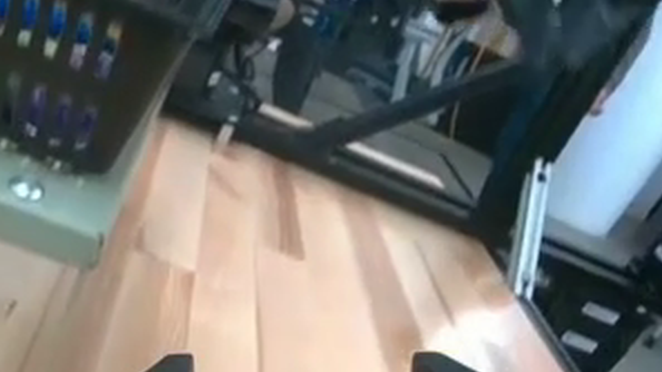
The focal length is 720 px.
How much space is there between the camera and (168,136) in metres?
0.673

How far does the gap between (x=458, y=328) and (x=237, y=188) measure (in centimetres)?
22.4

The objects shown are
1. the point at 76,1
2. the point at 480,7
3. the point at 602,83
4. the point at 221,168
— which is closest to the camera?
the point at 76,1

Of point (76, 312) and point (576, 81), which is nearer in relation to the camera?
point (76, 312)

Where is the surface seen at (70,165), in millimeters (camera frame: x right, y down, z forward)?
(-75, -6, 201)

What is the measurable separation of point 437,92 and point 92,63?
62.0cm

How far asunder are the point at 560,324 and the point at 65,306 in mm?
663

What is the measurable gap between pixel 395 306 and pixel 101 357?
0.280 meters

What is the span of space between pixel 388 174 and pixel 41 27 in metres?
0.681

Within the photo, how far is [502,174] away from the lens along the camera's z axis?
824mm

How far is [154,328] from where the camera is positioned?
0.397 metres

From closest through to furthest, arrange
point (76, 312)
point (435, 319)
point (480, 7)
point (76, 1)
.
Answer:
point (76, 1), point (76, 312), point (480, 7), point (435, 319)

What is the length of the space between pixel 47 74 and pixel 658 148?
17.575 feet

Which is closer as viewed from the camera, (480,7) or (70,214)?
(70,214)

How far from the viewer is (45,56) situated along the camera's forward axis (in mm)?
183

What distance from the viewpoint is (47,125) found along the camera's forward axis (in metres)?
0.193

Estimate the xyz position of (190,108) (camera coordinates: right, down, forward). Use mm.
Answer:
(-144, -79, 736)

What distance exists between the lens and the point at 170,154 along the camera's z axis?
642 mm

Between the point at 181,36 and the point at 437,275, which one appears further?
the point at 437,275

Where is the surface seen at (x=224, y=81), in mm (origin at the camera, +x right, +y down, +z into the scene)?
(-115, -109, 769)

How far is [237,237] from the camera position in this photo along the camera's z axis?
55.3 centimetres

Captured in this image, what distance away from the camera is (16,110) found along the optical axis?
0.191m

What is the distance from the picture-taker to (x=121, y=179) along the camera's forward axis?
21.6 cm
